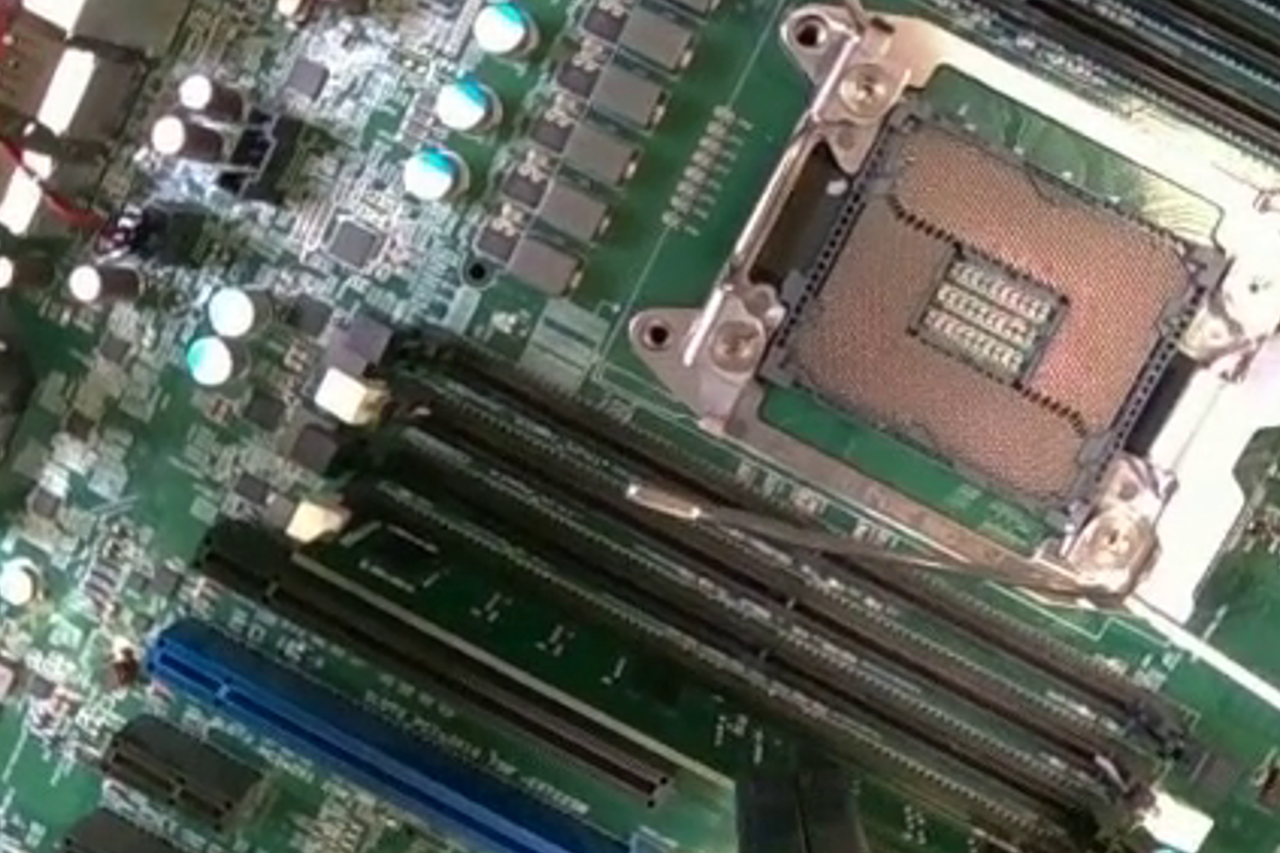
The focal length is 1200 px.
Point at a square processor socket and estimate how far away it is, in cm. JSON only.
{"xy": [987, 313], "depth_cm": 19.9}
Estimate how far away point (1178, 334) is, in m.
0.194
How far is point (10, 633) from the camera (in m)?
0.217
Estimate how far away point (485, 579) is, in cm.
19.9
